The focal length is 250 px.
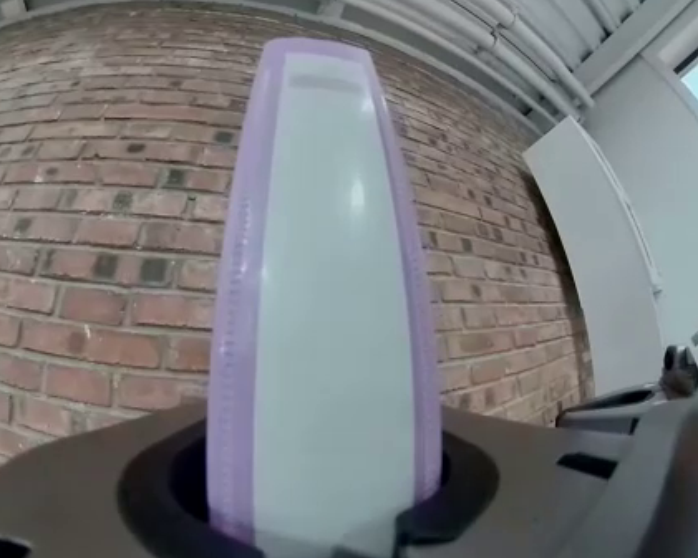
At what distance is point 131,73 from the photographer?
0.369 metres

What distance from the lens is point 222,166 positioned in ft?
1.319

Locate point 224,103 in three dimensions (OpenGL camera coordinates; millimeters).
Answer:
(-273, 403, -449)

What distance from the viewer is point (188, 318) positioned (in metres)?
0.309

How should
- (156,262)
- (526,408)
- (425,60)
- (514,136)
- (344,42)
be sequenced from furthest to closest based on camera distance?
(514,136), (425,60), (344,42), (526,408), (156,262)

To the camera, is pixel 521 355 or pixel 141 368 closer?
pixel 141 368

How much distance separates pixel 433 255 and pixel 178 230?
50.3 centimetres

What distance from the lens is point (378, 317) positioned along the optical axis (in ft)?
0.245

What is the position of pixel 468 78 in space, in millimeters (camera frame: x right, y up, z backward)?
(752, 1181, -1199)

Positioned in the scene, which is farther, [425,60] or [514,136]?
[514,136]

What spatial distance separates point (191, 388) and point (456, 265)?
57.2 centimetres

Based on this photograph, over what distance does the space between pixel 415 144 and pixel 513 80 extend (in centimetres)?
126.4

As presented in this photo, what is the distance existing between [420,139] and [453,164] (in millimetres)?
130

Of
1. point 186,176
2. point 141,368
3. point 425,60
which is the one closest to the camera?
point 141,368

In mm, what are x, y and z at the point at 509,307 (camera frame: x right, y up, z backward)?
(426, -76, -616)

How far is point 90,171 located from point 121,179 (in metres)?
0.075

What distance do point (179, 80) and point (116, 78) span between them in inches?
6.82

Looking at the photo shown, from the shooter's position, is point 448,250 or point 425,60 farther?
point 425,60

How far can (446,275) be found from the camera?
54.6cm

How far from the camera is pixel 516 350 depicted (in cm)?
58.0

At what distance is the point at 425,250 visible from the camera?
53.9 cm

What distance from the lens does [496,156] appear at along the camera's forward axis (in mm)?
918

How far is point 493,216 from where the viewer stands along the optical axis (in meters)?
0.723
